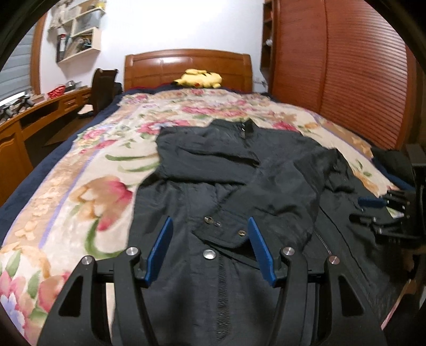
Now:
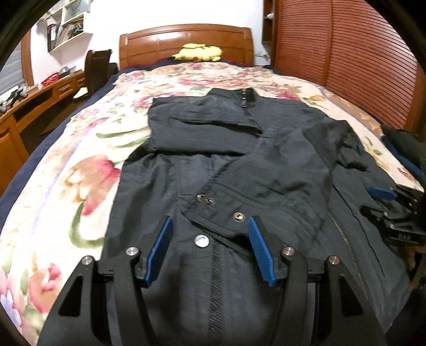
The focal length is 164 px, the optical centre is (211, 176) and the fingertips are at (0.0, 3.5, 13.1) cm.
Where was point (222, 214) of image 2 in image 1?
[228, 233]
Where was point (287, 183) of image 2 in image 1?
[280, 206]
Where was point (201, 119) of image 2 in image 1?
[205, 151]
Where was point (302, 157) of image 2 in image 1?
[293, 185]
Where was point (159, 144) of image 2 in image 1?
[170, 172]
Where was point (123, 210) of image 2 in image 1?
[142, 229]
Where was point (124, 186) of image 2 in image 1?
[140, 208]
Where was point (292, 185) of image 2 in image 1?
[284, 207]
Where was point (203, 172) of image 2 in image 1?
[209, 198]
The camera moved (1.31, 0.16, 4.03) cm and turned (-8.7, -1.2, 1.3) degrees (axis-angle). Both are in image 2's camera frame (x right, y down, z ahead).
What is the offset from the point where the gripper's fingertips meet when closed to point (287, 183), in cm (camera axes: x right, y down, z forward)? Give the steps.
Same point in image 1: (280, 206)
Lens distortion: small
With the camera's turn undone = (280, 206) rotated by (8.7, 1.2, -1.3) degrees = (283, 179)
Parallax in x = 283 - 287 = -4 px, too small to triangulate
Depth by eye ≈ 16.6 cm
Right of the camera ≈ 8.4 cm
Down from the camera ≈ 0.7 cm
Offset = (right, down, depth) - fingertips = (8.4, 0.7, 16.6) - (0.0, 3.5, 13.1) = (8.4, -2.8, 3.5) cm
Between the fingers? no
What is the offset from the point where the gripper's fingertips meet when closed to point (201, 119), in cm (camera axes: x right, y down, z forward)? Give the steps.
Same point in image 1: (205, 151)
Lens distortion: small
With the camera's turn undone = (205, 151) rotated by (8.7, 1.2, -1.3) degrees = (207, 125)
Parallax in x = 207 - 201 = 6 px, too small to triangulate
Depth by eye ≈ 31.8 cm
Right of the camera ≈ -2.1 cm
Down from the camera ≈ -11.6 cm
Offset = (right, down, depth) - fingertips = (-2.1, -11.6, 31.8) - (0.0, 3.5, 13.1) = (-2.1, -15.1, 18.7) cm
Between the fingers? no
